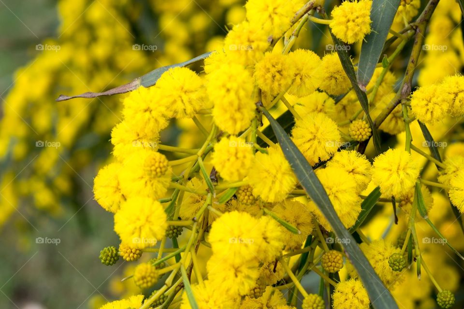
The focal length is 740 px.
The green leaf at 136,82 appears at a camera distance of 20cm.
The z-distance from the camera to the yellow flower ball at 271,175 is 17cm.
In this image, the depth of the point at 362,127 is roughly 20cm.
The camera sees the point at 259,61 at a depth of 17cm.
